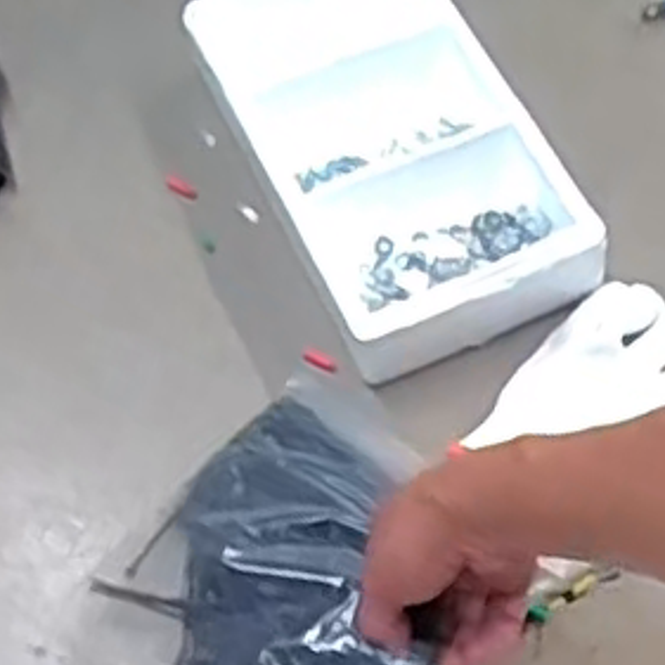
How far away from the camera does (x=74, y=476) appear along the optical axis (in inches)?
32.84

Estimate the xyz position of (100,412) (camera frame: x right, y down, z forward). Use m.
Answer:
(-0.143, 0.051, 0.859)

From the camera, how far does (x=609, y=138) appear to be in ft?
2.931

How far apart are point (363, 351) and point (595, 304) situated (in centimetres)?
14.8

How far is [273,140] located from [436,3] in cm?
14.6

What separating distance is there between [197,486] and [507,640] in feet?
0.712

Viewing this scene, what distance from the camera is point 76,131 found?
0.989m

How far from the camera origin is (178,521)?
2.542ft

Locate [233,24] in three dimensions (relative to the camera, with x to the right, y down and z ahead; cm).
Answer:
(-6.7, -21.2, 97.9)

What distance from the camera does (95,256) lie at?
935mm

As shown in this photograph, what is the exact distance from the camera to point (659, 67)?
3.126 feet

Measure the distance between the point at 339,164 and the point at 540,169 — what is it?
14.7 centimetres

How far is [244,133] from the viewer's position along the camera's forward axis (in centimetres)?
95.6

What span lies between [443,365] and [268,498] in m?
0.158

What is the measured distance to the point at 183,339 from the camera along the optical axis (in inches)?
35.18

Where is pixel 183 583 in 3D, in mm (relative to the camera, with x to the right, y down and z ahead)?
(-83, 140, 756)

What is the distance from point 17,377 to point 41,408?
31mm

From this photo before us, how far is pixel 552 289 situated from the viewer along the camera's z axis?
0.839 metres
